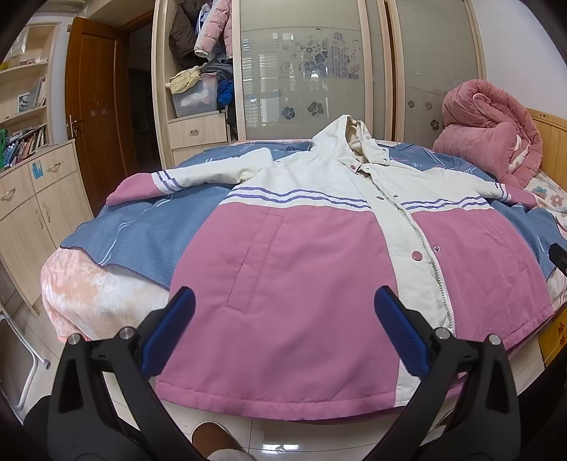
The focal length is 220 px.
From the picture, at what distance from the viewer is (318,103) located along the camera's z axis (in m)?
1.11

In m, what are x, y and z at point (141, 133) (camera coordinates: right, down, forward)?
(-1.969, -1.289, 2.344)

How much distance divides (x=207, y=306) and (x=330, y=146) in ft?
1.80

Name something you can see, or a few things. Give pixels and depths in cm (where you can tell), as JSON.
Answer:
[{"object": "low cabinet", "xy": [32, 213]}, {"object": "bed", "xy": [92, 294]}, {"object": "bookshelf", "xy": [25, 106]}, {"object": "jacket", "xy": [301, 270], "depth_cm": 21.7}]

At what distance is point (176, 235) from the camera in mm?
273

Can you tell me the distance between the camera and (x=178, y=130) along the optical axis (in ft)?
4.14

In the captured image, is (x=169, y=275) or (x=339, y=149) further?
(x=339, y=149)

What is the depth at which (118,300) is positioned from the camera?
199 mm

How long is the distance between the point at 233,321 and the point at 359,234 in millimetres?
172

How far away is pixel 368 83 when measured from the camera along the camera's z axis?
1.01 metres

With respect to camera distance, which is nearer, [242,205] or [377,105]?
[242,205]

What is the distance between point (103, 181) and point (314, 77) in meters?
1.88

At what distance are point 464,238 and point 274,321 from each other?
290mm

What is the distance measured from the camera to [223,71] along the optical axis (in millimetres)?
1077

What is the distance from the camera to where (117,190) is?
43.5 centimetres

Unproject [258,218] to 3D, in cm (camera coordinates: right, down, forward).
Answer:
(-3.3, -1.0, 28.0)

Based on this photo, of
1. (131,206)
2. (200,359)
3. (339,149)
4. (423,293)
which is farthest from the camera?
(339,149)

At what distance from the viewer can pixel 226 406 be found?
0.433ft
